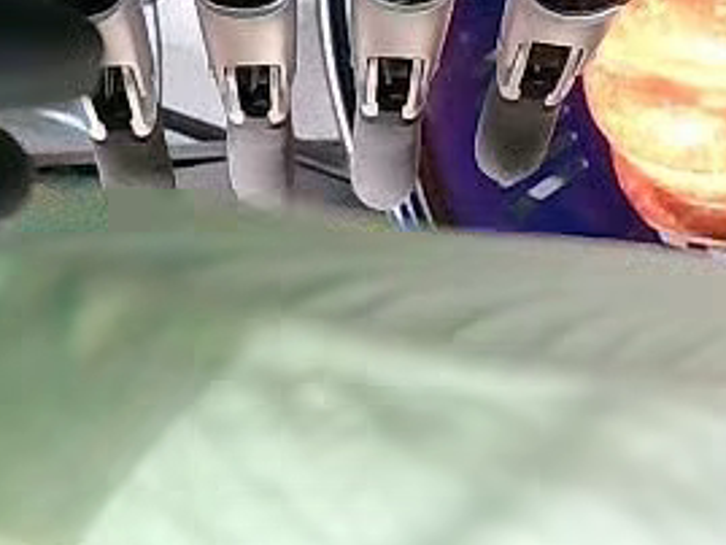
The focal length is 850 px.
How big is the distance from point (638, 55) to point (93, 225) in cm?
30.5

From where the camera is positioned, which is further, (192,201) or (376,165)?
(376,165)

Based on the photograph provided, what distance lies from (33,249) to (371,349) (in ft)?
0.116

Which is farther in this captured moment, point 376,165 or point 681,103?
point 681,103

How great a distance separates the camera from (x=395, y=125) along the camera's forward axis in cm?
17.6

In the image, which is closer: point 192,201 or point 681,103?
point 192,201

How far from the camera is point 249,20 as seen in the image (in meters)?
0.146

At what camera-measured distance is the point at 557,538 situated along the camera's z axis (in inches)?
3.52

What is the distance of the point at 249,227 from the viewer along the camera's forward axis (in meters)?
0.091

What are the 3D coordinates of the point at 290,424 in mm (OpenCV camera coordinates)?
(-8, 16, 87)

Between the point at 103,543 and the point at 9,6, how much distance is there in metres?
0.054

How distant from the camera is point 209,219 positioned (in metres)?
0.090

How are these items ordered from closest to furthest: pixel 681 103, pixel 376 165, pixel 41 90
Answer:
1. pixel 41 90
2. pixel 376 165
3. pixel 681 103

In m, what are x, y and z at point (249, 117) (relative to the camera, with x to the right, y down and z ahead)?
(-0.022, -0.029, 0.168)

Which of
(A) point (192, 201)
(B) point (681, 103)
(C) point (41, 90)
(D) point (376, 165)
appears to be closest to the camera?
(C) point (41, 90)

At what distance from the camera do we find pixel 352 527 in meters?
0.087

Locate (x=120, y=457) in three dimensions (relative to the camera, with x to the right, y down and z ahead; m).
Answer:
(-0.025, 0.019, 0.085)

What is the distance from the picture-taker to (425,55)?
158mm

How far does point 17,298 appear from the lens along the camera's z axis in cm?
8.4

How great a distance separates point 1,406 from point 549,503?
5.8 centimetres

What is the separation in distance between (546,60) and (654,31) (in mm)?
216

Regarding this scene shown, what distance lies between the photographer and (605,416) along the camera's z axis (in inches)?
3.56
